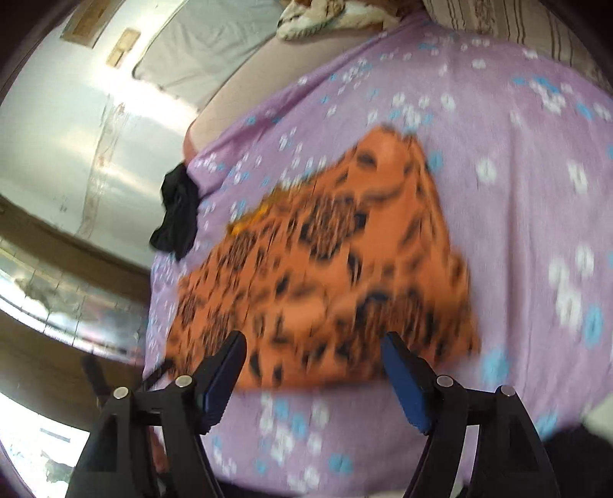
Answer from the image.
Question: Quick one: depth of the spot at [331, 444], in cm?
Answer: 15.7 centimeters

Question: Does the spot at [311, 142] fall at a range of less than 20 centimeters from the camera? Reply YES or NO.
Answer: NO

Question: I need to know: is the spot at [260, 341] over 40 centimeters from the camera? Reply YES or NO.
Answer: NO

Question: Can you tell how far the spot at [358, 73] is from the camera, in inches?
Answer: 14.4 inches

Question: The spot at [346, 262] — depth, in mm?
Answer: 192 millimeters

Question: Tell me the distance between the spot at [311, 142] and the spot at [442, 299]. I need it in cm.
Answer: 34.9 centimeters

